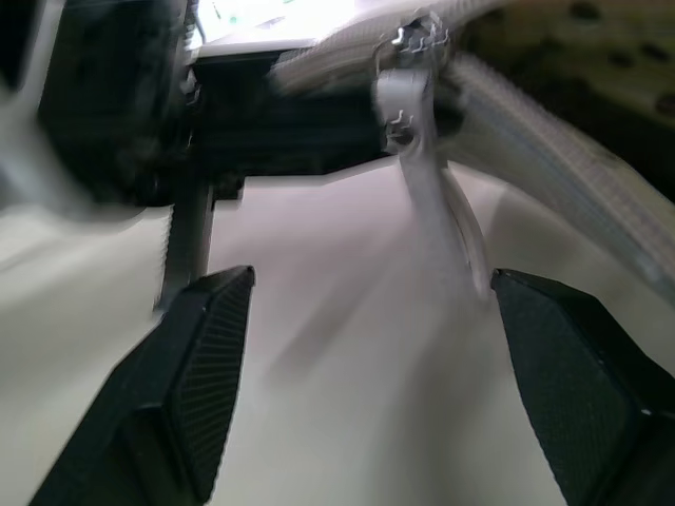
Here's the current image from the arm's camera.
What's the depth to pixel [229, 328] in cm?
7.9
Give me the range from the camera to pixel [510, 92]. (in cm)
7.1
Pick the nearer of pixel [171, 289] and pixel [30, 103].
pixel [30, 103]
Give an estimate of the distance between pixel [71, 203] and pixel [171, 289]. (in cm)
3.3
What's the length of the vector from pixel [158, 70] to pixel [510, 92] in cm?
7.7
depth from camera for pixel [71, 203]
(in cm)
10.5
Seen from the camera, which is farther off, pixel [158, 70] or pixel [586, 211]?
pixel [158, 70]
